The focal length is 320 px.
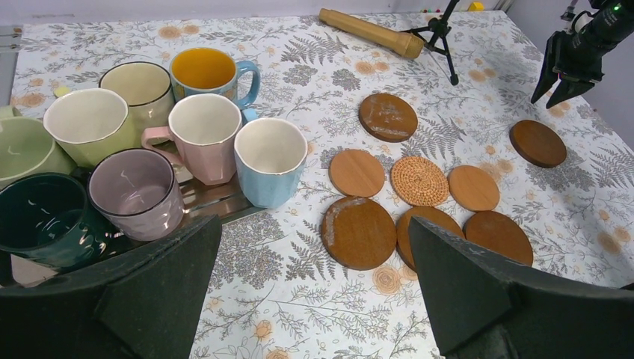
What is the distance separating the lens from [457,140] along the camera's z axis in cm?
59.5

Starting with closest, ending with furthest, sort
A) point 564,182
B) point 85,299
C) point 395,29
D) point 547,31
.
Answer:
point 85,299, point 564,182, point 395,29, point 547,31

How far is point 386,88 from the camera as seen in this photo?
0.637 meters

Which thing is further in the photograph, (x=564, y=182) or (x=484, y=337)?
(x=564, y=182)

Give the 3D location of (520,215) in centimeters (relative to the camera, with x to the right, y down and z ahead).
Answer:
(33.7, 5.4, 53.2)

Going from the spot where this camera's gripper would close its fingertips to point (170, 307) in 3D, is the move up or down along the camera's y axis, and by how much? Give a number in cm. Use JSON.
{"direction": "down", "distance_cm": 2.0}

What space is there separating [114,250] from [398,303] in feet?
1.202

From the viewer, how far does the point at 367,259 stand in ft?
1.433

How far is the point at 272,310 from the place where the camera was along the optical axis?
1.291 ft

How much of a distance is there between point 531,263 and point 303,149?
1.269 feet

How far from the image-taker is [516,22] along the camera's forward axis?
2.889 feet

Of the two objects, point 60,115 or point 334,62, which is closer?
point 60,115

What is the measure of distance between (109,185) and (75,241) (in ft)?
0.227

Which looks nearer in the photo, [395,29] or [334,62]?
[334,62]

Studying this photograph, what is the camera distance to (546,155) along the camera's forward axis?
1.976 ft

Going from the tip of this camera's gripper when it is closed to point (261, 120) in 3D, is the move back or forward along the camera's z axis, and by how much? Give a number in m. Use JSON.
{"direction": "forward", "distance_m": 0.232}

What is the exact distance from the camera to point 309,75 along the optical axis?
61.8 centimetres

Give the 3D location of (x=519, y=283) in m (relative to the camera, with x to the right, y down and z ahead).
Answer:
(0.045, 0.023, 0.072)

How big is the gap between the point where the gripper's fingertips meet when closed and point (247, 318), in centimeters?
28.7

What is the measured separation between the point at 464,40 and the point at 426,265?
32.05 inches

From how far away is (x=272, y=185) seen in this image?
0.373 m

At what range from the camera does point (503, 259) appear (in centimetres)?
9.5

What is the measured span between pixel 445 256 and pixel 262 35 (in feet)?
2.159

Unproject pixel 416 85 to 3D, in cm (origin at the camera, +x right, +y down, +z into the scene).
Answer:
(20.0, -20.0, 65.7)

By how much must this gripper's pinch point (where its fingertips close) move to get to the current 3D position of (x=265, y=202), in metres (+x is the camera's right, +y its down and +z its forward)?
(-0.066, 0.006, 0.267)

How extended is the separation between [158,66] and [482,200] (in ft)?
1.760

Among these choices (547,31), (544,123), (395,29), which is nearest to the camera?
(544,123)
